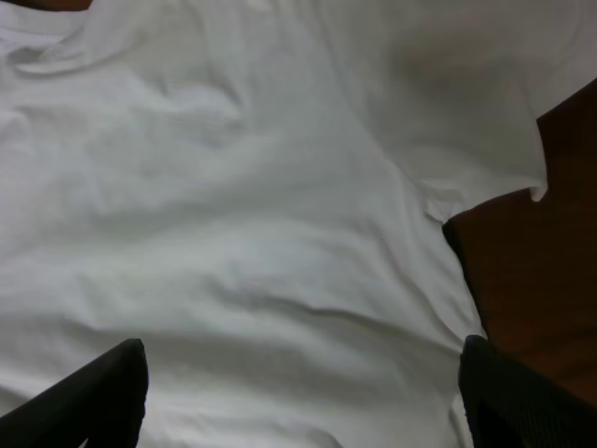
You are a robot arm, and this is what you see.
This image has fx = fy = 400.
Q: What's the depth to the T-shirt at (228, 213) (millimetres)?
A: 268 mm from the camera.
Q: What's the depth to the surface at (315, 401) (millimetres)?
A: 262 mm from the camera.
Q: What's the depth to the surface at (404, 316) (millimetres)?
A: 258 mm from the camera.
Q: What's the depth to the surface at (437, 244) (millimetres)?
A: 256 mm from the camera.
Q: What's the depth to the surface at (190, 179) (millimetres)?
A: 270 mm from the camera.
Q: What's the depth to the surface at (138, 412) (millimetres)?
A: 92 mm from the camera.
